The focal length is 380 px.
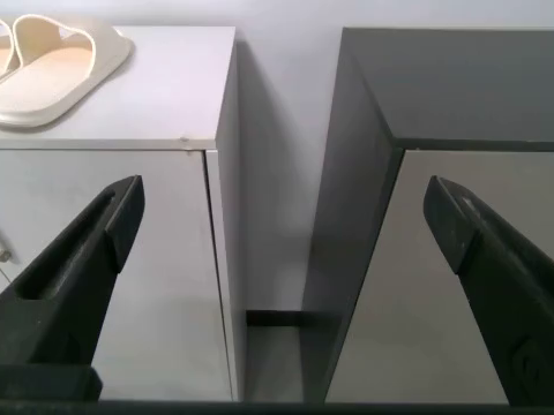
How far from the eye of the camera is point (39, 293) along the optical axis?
7.9 cm

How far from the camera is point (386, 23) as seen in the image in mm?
611

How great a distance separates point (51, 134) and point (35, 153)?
0.101 ft

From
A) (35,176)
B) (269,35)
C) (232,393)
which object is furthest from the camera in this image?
(232,393)

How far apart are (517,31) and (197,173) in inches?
23.23

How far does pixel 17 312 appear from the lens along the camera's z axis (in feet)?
0.230

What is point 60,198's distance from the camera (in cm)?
41.7

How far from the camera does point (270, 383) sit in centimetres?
103.0

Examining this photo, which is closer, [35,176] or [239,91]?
[35,176]

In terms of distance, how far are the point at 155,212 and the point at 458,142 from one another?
0.345 meters

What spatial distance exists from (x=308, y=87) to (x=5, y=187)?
1.623 feet

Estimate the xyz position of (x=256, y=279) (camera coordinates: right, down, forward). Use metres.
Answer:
(-0.058, 0.204, 1.067)

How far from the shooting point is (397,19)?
1.991ft

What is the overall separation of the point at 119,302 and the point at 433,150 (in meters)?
0.495

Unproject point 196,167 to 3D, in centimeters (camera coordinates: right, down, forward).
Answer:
(-8.4, -4.2, 39.0)

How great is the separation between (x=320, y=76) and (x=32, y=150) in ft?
1.557

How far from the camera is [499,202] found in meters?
0.458

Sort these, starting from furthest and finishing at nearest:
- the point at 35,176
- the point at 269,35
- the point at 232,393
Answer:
the point at 232,393 > the point at 269,35 > the point at 35,176

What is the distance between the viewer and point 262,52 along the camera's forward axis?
0.632m

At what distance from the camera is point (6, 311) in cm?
7.0

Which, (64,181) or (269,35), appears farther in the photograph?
(269,35)

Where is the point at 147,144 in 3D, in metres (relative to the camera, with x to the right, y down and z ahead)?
(-0.128, -0.062, 0.367)
